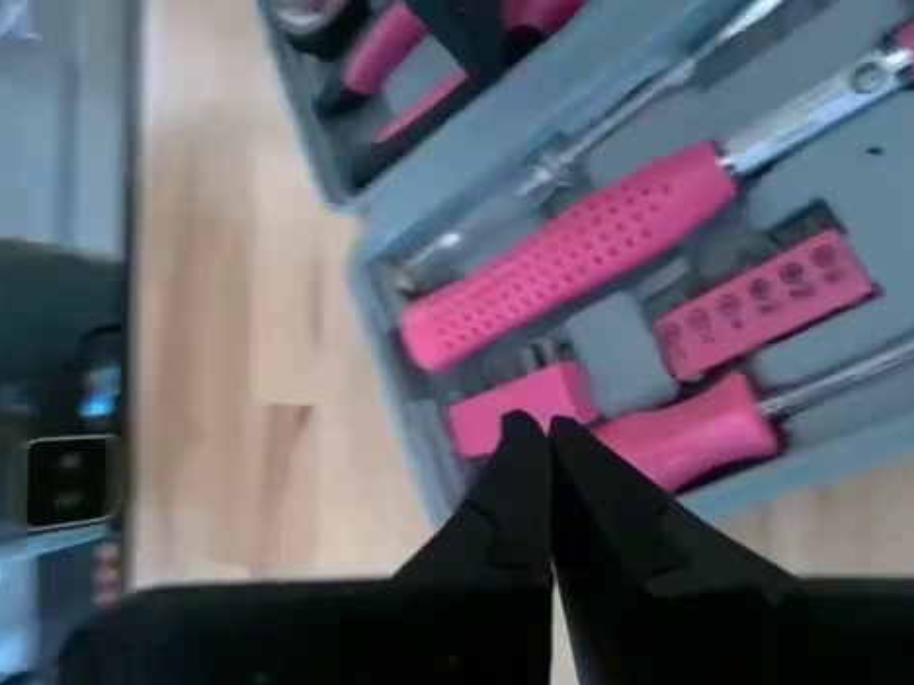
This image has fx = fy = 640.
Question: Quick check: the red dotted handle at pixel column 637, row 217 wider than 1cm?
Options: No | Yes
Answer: Yes

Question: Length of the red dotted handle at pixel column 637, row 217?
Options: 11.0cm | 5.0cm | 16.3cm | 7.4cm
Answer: 11.0cm

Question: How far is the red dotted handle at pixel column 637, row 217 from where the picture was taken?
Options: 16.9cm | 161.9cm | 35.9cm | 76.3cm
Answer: 16.9cm

